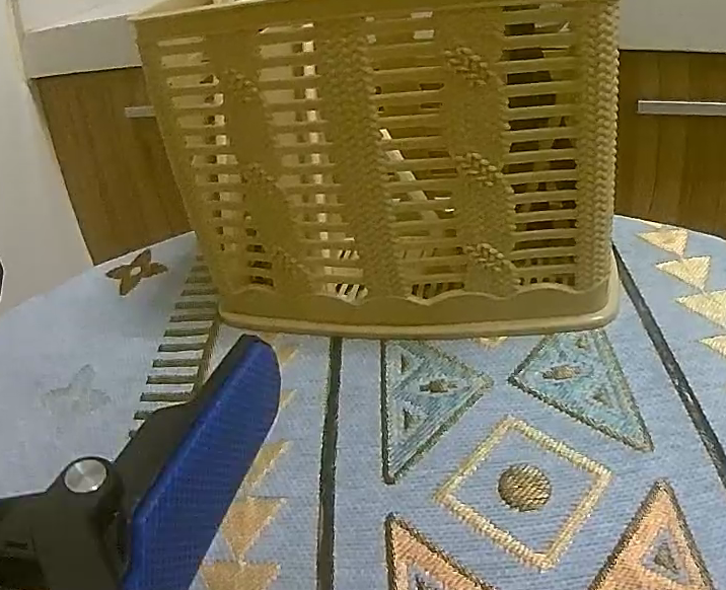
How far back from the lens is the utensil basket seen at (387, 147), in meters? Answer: Roughly 0.217 m
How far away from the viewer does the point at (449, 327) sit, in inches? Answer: Roughly 10.3 in
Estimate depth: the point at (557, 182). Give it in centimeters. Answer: Roughly 21.3 cm
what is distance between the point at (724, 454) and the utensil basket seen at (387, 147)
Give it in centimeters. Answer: Roughly 16.0 cm
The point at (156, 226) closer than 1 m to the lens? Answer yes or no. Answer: Yes
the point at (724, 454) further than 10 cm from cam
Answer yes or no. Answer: Yes
